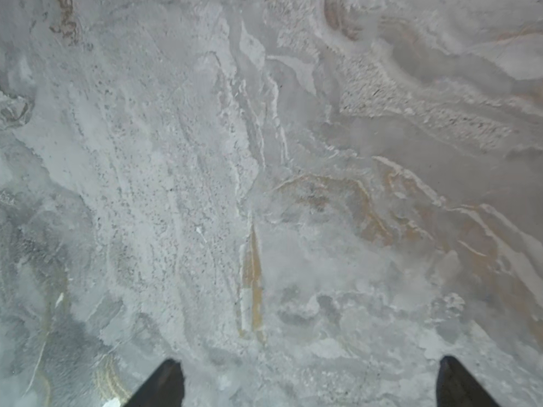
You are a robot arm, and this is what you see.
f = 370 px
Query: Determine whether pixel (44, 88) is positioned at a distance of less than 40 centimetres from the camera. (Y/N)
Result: Y
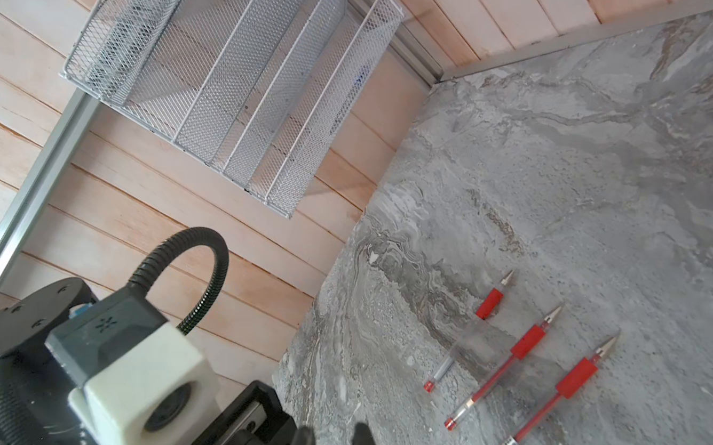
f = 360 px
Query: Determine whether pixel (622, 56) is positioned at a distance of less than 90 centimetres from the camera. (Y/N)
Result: Y
